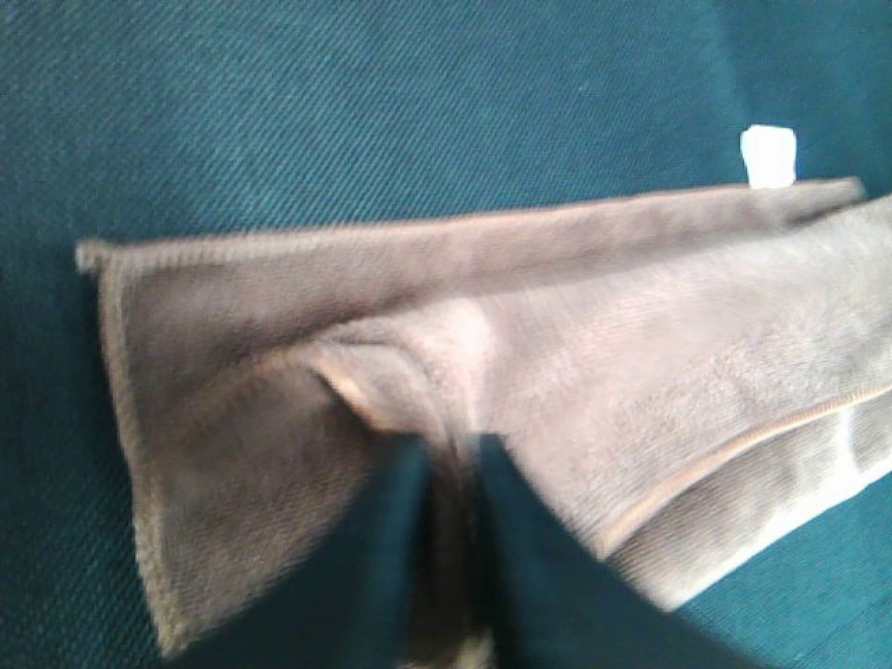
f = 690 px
Which side of the frame should the arm head for if it wants to touch the towel at (673, 356): left or right? Answer in JSON.
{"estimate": "right"}

Which image half, right or left, should the arm drop a lid in so it shares a side with the part of the towel at (673, 356)? Answer in JSON.
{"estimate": "right"}

